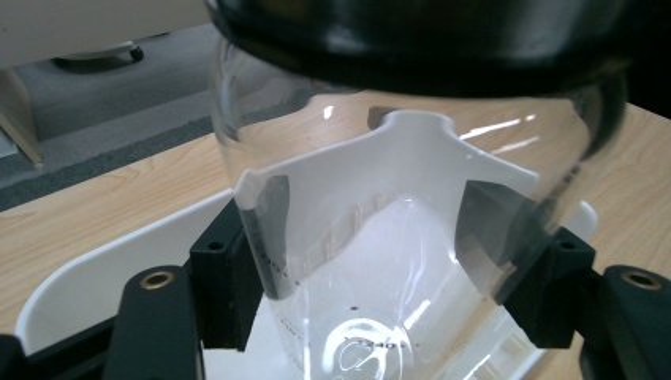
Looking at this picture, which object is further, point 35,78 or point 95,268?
point 35,78

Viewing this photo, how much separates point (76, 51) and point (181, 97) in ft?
1.348

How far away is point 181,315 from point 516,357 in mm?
212

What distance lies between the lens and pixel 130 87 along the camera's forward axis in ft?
5.015

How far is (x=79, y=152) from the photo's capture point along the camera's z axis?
1224mm

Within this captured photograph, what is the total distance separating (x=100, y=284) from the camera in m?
0.155

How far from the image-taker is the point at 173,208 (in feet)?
0.940

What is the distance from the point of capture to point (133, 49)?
5.524 feet

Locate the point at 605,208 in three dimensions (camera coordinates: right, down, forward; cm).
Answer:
(23.6, 1.6, 29.5)

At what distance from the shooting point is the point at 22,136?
1.156 meters

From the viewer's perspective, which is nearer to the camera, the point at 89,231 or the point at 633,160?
the point at 89,231

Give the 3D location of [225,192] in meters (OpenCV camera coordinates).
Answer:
(-0.055, 0.002, 0.173)

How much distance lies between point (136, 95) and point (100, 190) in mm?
1416

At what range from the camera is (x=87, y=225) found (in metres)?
0.270

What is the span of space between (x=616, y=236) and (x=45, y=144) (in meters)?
1.629

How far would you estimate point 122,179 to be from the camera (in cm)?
30.6

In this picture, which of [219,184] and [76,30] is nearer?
[219,184]
